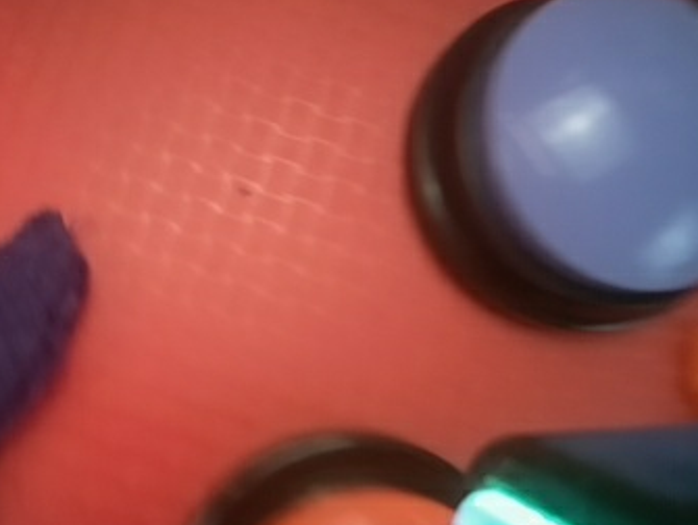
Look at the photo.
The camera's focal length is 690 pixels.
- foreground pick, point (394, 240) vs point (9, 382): point (9, 382)
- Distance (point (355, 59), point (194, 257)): 0.07 metres
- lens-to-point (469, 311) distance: 0.20 metres
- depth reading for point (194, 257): 0.18 metres
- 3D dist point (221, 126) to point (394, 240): 0.06 metres
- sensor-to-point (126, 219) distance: 0.18 metres
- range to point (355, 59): 0.20 metres
